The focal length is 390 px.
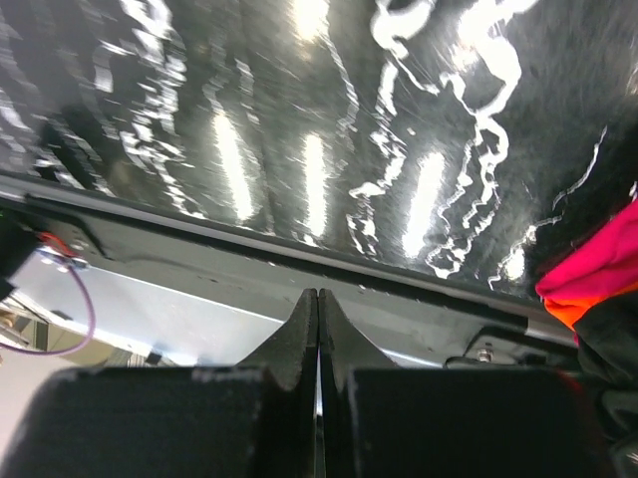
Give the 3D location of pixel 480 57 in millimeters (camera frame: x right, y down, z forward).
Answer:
(67, -79, 165)

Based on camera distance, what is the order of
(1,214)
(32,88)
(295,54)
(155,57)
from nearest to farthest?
1. (295,54)
2. (155,57)
3. (32,88)
4. (1,214)

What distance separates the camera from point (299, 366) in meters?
0.07

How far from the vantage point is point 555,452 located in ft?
0.10

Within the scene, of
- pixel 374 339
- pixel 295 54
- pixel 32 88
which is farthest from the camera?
pixel 32 88

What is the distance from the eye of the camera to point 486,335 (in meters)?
0.34

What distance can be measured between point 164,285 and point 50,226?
138mm

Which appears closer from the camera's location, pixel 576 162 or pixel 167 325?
pixel 576 162

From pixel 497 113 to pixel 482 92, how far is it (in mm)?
13

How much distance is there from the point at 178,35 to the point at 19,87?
0.511ft

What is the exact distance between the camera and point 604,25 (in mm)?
143

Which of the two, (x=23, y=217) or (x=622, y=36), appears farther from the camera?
(x=23, y=217)

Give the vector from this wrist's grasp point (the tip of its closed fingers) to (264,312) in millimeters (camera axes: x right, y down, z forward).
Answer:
(-66, 61, 306)

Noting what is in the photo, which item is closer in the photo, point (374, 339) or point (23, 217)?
point (374, 339)

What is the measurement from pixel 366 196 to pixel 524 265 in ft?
0.39

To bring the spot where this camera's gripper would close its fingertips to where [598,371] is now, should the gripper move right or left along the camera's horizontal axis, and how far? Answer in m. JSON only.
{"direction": "right", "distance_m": 0.026}

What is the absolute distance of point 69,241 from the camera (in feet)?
1.45

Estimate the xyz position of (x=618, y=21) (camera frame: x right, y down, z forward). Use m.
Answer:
(0.108, -0.081, 0.141)

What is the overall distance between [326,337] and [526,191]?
170 millimetres

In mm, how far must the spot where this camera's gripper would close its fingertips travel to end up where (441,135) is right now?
111

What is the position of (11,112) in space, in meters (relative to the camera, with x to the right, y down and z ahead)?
(-0.239, -0.101, 0.297)

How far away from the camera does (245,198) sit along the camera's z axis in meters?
0.30

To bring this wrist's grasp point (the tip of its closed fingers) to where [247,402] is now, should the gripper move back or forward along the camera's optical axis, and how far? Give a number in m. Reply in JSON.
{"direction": "back", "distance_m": 0.108}

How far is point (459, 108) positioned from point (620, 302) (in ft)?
0.43

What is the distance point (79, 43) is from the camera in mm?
224

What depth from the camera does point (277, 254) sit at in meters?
0.35

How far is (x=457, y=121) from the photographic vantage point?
0.19 m
